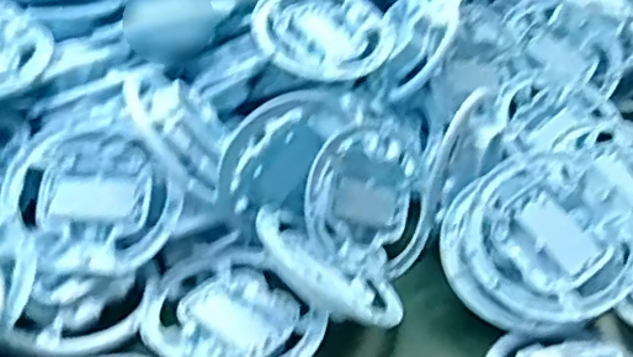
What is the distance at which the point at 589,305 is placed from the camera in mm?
419

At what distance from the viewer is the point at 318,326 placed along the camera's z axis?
1.381ft

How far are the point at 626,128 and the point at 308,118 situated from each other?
0.263 m

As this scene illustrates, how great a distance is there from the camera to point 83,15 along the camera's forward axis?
22.49 inches

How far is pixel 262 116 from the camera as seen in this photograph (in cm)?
45.1

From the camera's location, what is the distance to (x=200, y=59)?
54.8 centimetres

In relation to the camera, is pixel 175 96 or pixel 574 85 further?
pixel 574 85

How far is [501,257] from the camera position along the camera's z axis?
17.48 inches

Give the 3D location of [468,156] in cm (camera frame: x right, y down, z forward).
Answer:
(10.3, -1.5, 48.0)

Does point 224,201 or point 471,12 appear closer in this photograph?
point 224,201

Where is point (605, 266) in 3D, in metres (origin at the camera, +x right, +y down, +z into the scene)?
(0.181, 0.055, 0.442)

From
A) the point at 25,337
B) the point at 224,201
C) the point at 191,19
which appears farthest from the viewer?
the point at 191,19

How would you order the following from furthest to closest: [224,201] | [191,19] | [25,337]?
[191,19] > [224,201] > [25,337]

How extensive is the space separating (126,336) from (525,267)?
24.4 cm

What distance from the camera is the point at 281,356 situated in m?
0.401

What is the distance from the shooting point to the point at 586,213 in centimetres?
44.7

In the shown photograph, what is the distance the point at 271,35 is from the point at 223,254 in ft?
0.581

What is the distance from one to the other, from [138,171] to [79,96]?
80mm

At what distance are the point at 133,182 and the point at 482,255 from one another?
22.3 cm

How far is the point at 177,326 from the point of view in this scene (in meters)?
0.422

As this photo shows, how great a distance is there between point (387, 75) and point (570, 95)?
0.526 ft

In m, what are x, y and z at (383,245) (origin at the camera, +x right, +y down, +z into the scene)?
(0.046, 0.046, 0.488)
